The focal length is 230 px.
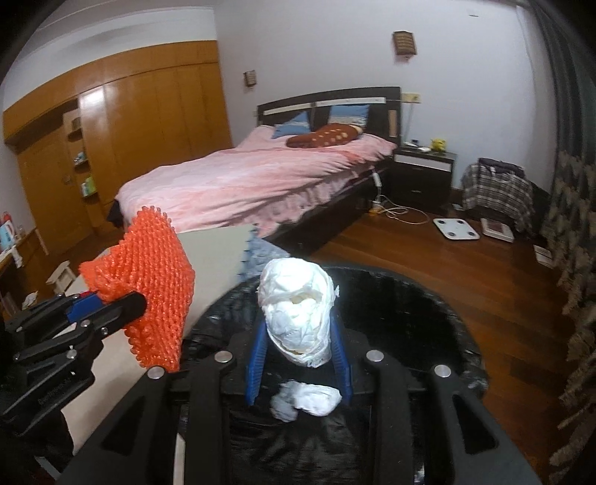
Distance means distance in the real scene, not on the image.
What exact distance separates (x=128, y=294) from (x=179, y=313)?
1.82 inches

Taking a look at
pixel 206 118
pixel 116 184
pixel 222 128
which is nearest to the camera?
pixel 116 184

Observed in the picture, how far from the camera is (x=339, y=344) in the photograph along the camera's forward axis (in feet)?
0.290

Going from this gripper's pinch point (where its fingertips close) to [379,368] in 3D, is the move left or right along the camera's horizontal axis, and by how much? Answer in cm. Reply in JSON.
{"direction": "right", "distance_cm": 2.8}

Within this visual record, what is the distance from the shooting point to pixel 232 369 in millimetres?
75

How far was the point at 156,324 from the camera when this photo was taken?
13.1 centimetres

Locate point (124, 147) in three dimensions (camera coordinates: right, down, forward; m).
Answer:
(-2.337, -1.450, 2.175)

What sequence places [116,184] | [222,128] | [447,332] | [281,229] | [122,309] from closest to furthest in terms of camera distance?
[122,309]
[447,332]
[281,229]
[116,184]
[222,128]

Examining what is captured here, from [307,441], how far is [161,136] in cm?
360.0

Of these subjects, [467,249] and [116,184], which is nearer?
[467,249]

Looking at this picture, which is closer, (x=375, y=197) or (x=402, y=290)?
(x=402, y=290)

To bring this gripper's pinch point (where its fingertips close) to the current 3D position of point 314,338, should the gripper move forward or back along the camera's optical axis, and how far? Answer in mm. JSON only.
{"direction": "back", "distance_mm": 32}

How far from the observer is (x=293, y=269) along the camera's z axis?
11.1 centimetres

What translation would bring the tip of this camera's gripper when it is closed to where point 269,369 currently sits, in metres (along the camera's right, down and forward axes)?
(-0.045, 0.143, 0.196)

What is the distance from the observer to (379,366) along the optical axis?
7.2cm

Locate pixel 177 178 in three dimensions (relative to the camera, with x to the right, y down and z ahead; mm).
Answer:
(-730, -460, 1202)

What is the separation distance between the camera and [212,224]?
0.794m

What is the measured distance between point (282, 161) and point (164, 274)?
1143mm

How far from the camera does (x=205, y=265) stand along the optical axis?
0.429 metres

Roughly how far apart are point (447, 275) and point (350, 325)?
3.125ft

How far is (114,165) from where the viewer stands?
215.3 centimetres

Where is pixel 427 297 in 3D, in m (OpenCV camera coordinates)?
(0.170, 0.056, 0.264)

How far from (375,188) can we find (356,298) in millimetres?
1476

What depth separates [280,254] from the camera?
62.9 centimetres

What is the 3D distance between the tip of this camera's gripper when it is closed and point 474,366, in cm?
19.2

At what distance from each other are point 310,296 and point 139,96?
363.4cm
